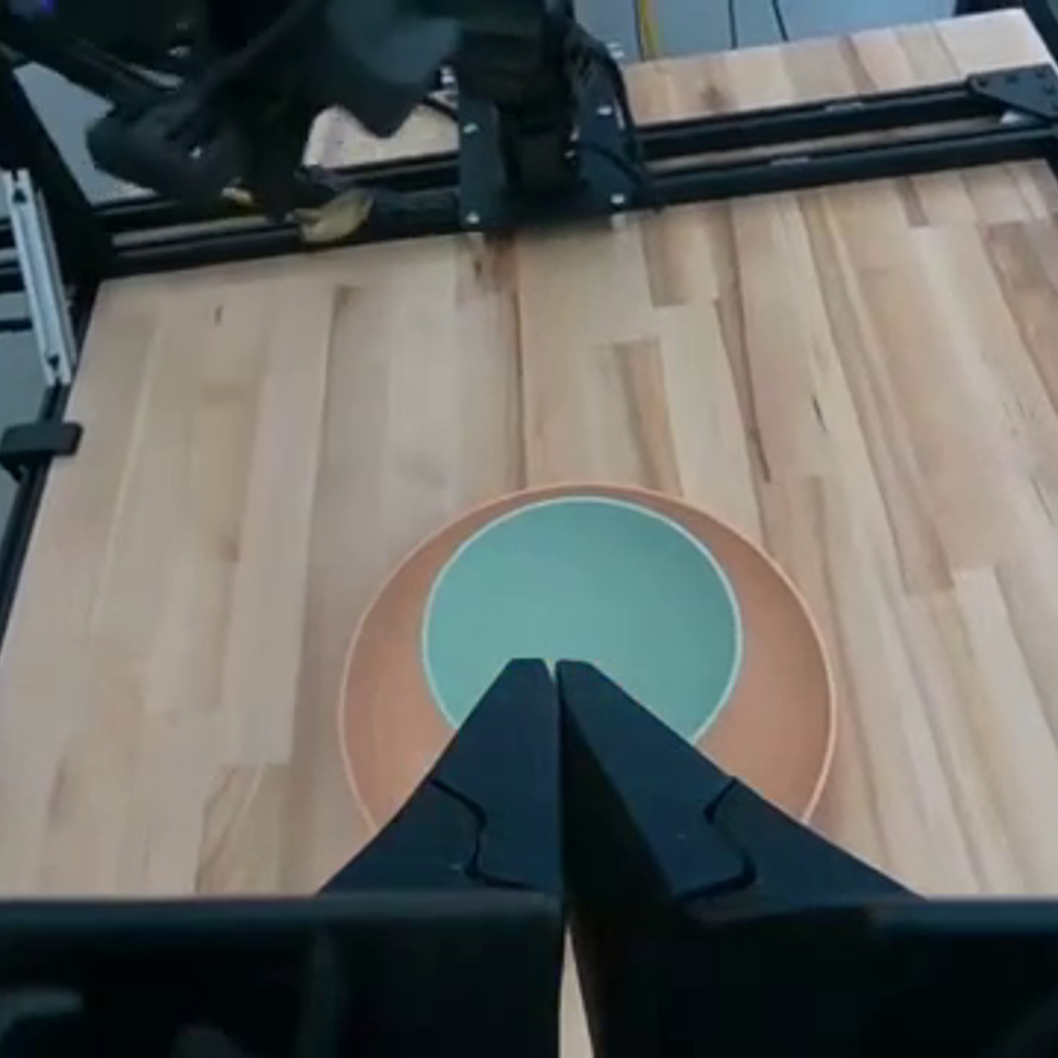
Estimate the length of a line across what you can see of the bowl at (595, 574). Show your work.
Physical span ≈ 26.0 cm
Edges: (347, 659), (823, 649)
Span in the image = √((823 - 347)² + (659 - 649)²) = 476 px
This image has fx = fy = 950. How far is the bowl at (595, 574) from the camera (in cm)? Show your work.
Depth = focal length · physical span / span in the image = 950 · 26.0 / 476 = 51.9 cm
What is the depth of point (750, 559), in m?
0.516
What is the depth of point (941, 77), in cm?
73.6
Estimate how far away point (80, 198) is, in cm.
71.6
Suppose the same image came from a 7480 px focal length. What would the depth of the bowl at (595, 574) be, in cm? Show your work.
Depth = focal length · physical span / span in the image = 7480 · 26.0 / 476 = 408.6 cm
